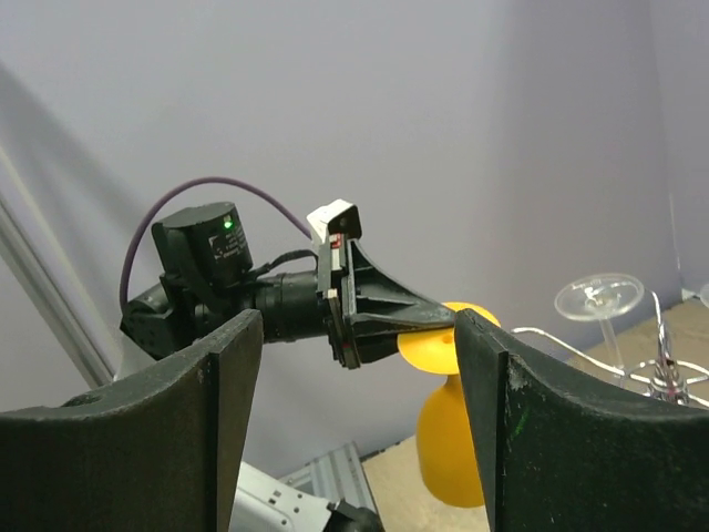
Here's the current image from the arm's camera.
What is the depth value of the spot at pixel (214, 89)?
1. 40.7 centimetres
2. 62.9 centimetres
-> 2
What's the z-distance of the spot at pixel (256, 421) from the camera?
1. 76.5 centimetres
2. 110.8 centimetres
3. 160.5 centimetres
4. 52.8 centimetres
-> 1
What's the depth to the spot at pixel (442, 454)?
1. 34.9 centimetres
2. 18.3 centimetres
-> 1
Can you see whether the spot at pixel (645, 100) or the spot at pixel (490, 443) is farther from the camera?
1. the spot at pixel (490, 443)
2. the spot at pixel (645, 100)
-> 2
